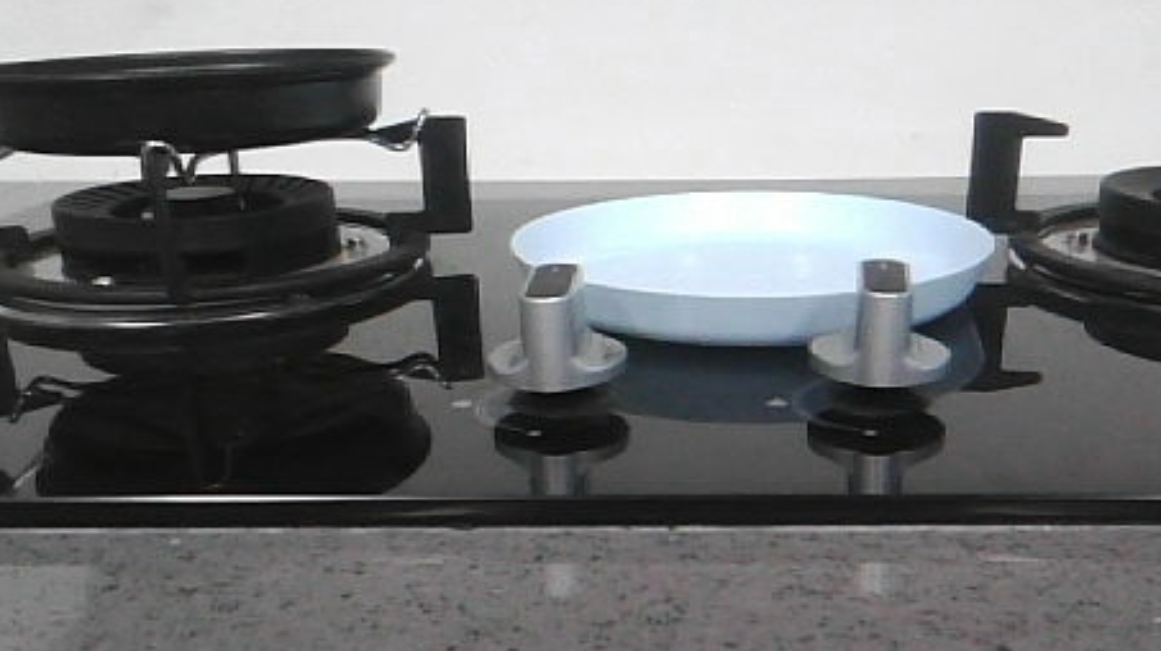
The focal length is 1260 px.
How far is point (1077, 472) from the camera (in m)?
0.850
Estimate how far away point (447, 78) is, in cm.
77.0
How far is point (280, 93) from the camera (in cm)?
45.2
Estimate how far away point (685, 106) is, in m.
0.772
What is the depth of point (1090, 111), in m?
0.769
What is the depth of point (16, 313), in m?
0.469
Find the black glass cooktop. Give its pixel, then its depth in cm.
(700, 434), 86.1 cm
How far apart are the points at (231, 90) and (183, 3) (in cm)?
38.5
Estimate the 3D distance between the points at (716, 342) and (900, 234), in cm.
15.6
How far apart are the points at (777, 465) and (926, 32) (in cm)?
28.7
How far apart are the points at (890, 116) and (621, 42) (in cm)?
16.9
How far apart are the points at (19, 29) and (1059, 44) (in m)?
0.628
